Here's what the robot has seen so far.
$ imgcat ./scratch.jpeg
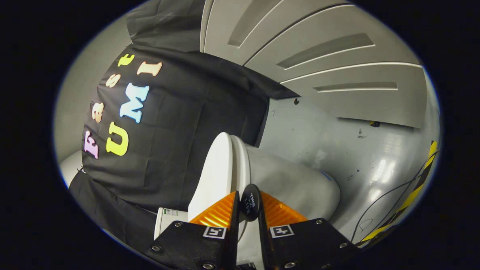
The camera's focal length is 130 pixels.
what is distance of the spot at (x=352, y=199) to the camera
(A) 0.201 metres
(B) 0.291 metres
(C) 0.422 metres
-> (B)
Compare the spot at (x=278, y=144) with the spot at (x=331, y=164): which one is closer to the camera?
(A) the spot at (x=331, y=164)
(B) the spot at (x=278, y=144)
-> (A)
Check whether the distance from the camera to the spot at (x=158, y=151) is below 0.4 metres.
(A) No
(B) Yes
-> (A)
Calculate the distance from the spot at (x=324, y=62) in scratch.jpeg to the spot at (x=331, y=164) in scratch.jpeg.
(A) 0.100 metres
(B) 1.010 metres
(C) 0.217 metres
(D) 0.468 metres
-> (D)
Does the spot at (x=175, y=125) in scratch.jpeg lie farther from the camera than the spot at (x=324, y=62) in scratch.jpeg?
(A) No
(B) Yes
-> (B)
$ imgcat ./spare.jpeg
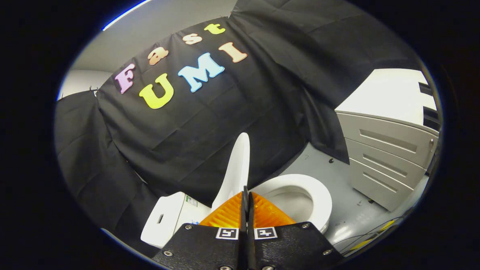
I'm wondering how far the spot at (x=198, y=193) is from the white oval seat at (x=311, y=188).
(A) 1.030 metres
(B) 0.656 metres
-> (A)
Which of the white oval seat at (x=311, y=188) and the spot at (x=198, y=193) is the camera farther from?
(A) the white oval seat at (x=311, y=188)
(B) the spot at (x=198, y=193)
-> (B)
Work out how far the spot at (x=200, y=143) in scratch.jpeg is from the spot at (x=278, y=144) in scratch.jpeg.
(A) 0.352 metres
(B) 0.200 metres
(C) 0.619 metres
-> (C)
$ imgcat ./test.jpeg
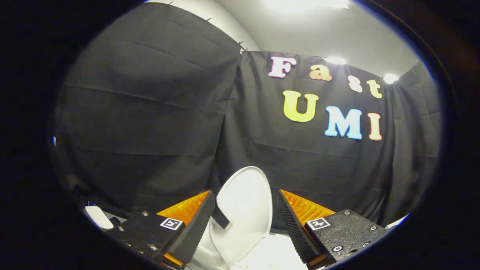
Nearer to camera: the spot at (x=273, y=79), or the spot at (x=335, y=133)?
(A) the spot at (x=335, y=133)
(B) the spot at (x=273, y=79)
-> (A)
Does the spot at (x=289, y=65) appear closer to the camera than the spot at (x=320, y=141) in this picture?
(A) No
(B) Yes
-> (A)
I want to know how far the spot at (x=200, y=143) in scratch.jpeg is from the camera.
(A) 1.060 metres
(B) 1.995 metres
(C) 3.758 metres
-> (A)
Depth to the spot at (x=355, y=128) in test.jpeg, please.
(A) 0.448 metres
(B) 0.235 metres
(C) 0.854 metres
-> (C)
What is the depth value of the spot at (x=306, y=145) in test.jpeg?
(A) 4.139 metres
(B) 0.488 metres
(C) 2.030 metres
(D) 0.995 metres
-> (D)
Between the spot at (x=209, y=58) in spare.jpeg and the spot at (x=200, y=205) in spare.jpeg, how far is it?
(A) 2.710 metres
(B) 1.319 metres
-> (B)
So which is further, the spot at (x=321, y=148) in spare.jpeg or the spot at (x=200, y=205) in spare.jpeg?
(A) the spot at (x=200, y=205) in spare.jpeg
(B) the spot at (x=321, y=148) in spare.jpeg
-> (B)
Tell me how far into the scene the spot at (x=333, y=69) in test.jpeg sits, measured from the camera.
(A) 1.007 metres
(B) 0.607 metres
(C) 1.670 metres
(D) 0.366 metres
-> (A)
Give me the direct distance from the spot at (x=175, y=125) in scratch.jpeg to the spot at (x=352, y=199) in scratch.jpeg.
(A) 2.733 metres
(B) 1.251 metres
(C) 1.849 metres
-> (B)
